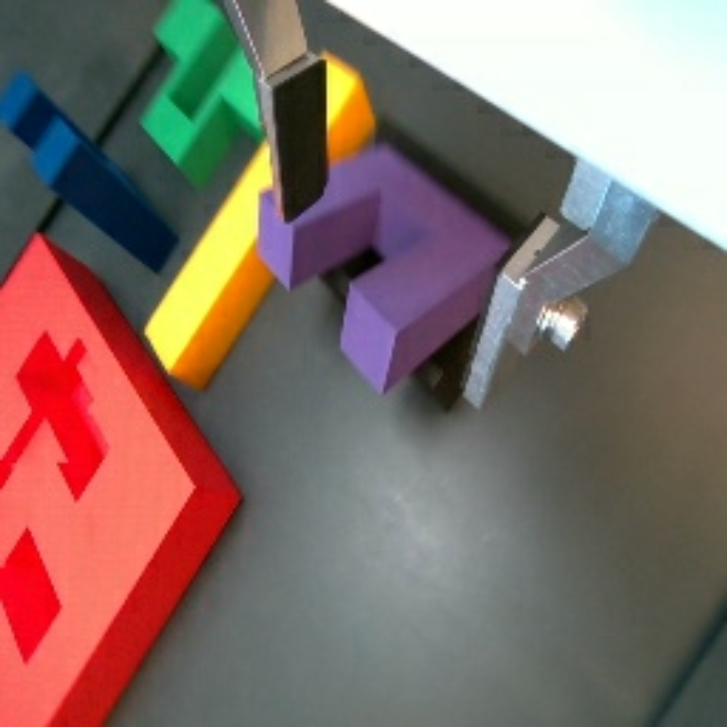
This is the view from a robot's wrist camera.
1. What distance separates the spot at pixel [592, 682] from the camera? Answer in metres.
~0.218 m.
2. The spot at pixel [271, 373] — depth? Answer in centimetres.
~31.7 cm.
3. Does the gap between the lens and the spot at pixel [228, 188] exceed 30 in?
No.
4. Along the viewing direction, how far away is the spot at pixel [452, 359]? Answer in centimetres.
~27.1 cm.
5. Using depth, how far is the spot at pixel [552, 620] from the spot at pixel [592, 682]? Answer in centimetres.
~2.6 cm.
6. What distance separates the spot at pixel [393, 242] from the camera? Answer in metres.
~0.265 m.
